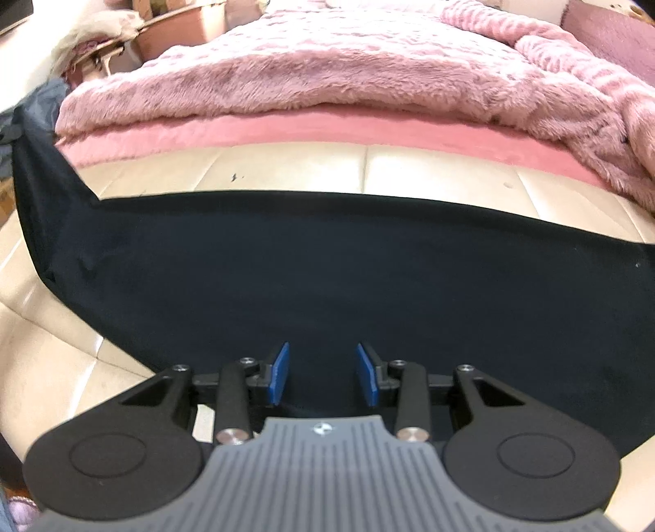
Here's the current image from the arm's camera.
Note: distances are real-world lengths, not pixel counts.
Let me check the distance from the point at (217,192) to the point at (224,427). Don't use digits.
ten inches
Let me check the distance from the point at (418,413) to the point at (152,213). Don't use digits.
twelve inches
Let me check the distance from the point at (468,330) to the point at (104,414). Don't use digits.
eight inches
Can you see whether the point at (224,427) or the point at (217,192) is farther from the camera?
the point at (217,192)
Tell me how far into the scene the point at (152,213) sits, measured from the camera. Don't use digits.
eleven inches
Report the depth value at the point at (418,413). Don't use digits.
three inches
